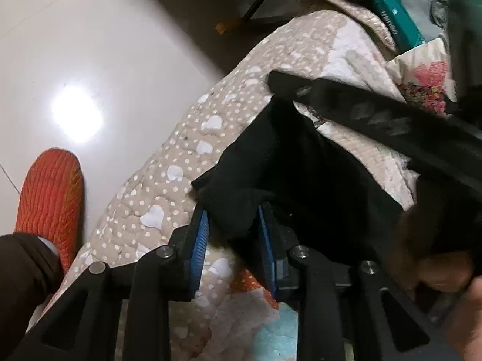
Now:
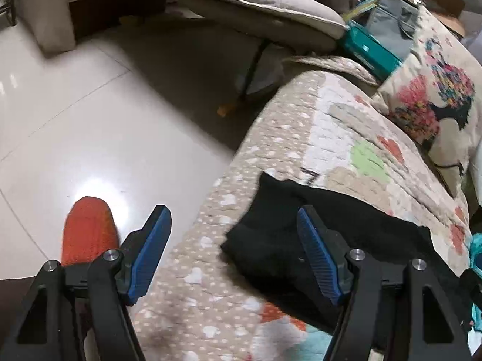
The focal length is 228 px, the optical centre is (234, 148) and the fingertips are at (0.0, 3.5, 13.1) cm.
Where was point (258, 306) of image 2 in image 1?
[228, 271]
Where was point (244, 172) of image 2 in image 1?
[238, 92]
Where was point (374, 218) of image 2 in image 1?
[368, 188]
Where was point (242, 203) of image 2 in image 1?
[229, 129]
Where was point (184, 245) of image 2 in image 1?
[147, 171]
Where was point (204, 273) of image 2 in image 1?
[167, 216]
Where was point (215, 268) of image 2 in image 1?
[181, 210]
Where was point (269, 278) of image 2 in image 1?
[244, 240]
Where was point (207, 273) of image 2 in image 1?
[170, 216]
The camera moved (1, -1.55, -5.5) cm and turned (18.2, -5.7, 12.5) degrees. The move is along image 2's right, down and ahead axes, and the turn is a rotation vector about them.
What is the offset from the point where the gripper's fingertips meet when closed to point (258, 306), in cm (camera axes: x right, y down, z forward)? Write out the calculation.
Match in image 1: (228, 271)
Lens distortion: too large to triangulate
Depth by eye: about 15.7 cm
Right of the camera: about 2.0 cm
Down from the camera: about 13.3 cm
From the fingertips = (right, down, depth) - fingertips = (2.0, 13.3, 15.7) - (0.0, 3.5, 13.1) = (2.0, 9.8, 2.6) cm
Between the fingers? no
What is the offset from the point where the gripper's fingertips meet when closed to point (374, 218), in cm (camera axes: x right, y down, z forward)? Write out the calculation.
Match in image 1: (368, 188)
Lens distortion: noticeable, but triangulation still works here
Corrected for the turn = (368, 188) rotated by (-18.2, 5.7, -12.5) degrees = (431, 236)
Disparity in x = 431 - 374 = 57 px
Pixels from centre = 431 - 234 = 197 px
Depth = (focal length * move right - pixels from centre * move ahead) / disparity = (228 * 1 - 197 * (-5.5)) / 57 = (228 - (-1083.5)) / 57 = 1311.5 / 57 = 23.0 cm
Right of the camera: about 17.0 cm
Down from the camera: about 8.5 cm
From the fingertips = (right, down, depth) - fingertips = (17.0, 8.5, 23.0) - (0.0, 3.5, 13.1) = (17.0, 5.0, 9.9) cm
Between the fingers? no
